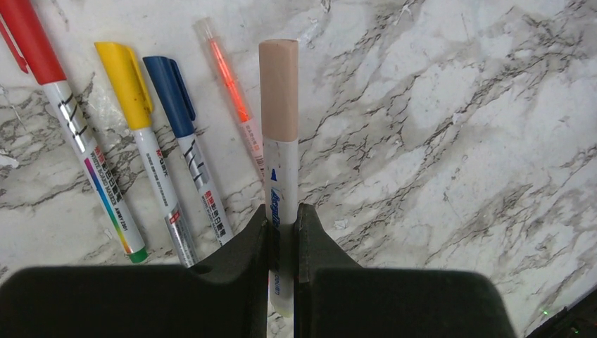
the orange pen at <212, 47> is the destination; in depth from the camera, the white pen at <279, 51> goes farther
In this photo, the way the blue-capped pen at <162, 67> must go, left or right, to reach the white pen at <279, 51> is right.
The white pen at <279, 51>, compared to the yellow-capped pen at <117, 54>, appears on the right side in the image.
